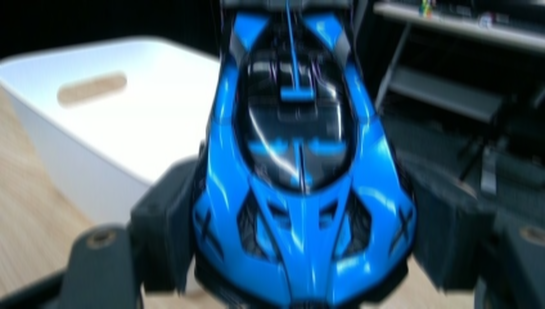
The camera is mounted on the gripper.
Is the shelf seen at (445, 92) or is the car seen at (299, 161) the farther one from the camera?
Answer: shelf
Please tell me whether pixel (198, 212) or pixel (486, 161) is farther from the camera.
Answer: pixel (486, 161)
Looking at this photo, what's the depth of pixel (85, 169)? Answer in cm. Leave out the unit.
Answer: 21.2
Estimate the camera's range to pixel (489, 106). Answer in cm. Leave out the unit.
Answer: 157.3
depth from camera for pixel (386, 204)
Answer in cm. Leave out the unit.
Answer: 7.4
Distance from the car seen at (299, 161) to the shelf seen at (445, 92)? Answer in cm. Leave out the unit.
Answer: 192.4
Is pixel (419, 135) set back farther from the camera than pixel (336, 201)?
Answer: yes
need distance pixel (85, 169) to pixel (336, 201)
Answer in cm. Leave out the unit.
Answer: 21.1
